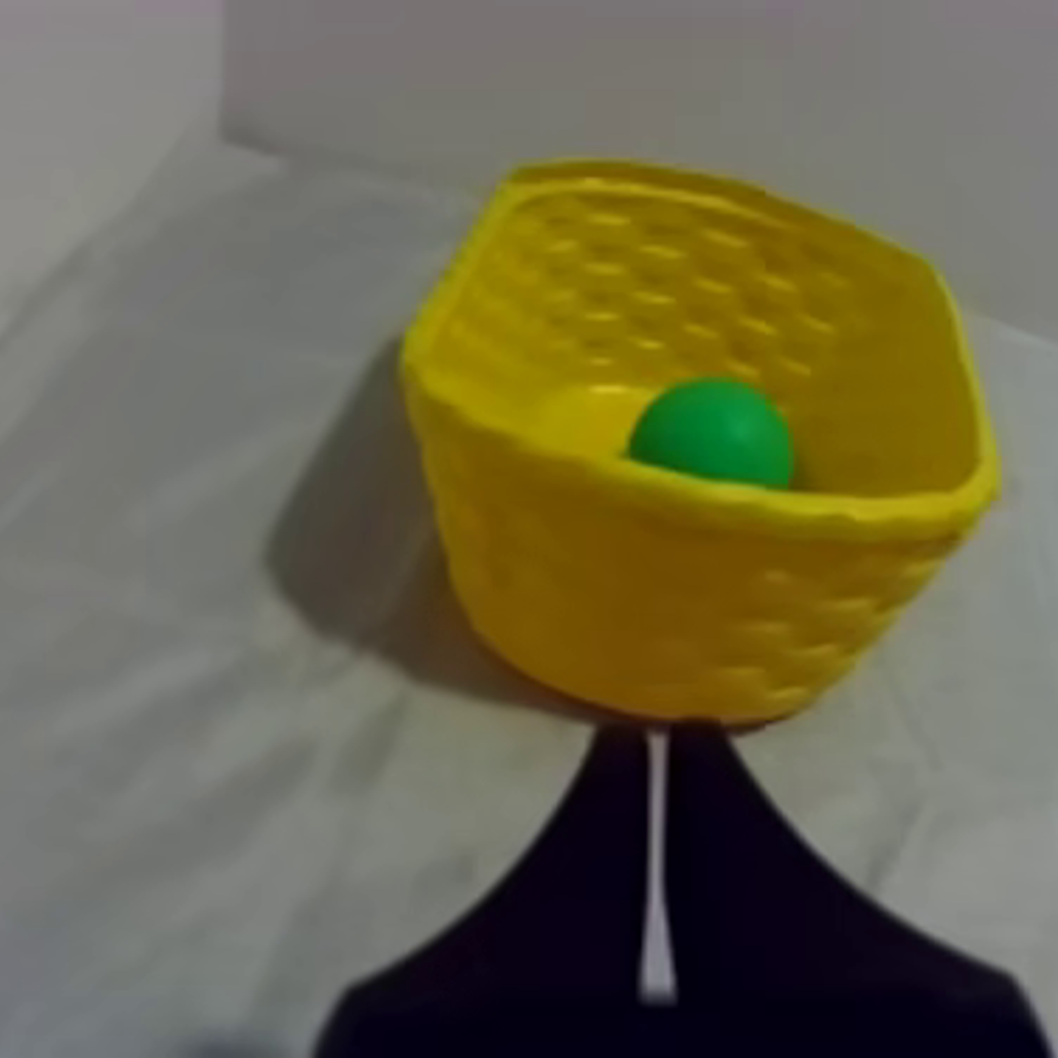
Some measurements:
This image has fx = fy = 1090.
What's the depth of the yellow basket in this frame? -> ~318 mm.
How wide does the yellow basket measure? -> ~178 mm.
